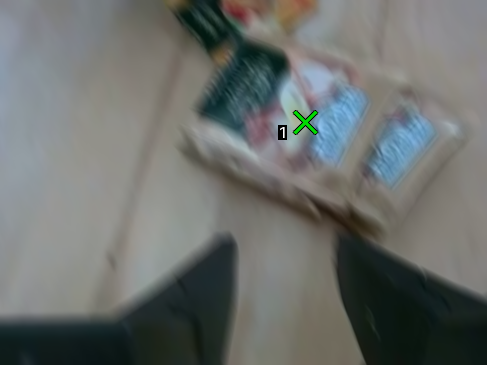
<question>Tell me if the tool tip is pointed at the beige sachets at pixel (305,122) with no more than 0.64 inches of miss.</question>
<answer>no</answer>
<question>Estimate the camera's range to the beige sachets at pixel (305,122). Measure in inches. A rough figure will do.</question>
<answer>5</answer>
